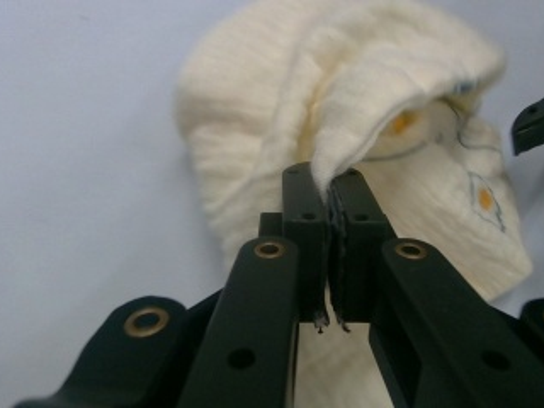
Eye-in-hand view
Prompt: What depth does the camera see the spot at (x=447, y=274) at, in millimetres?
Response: 67mm

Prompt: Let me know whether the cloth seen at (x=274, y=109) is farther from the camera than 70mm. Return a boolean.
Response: true

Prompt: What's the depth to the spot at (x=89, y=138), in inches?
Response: 7.1in

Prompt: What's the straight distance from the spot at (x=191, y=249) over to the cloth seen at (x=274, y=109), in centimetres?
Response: 6.8cm

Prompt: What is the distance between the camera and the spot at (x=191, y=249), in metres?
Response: 0.156m

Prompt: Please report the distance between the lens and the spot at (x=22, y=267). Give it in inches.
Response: 5.8in

